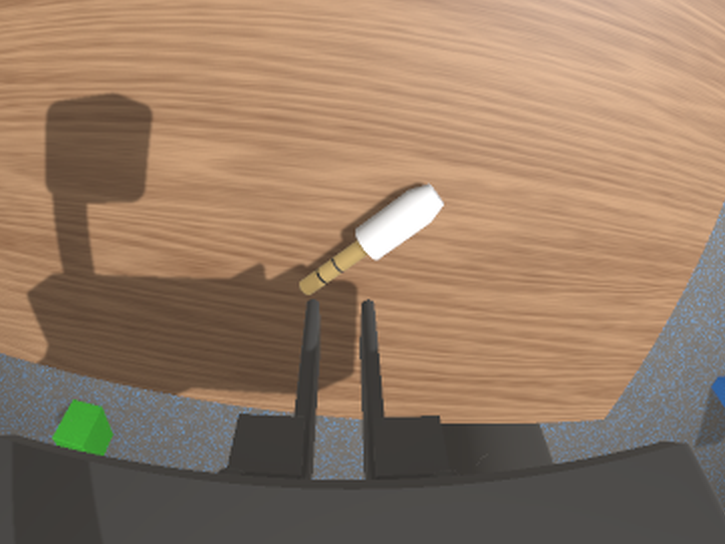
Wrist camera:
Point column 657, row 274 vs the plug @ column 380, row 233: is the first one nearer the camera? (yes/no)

no

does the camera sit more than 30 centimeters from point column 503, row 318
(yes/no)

no

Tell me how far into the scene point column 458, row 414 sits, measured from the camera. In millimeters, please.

It's roughly 216 millimeters from the lens.

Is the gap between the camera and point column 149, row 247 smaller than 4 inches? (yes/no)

no

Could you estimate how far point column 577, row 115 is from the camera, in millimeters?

I'd say 134 millimeters.

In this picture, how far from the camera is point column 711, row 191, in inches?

Close to 5.9 inches.

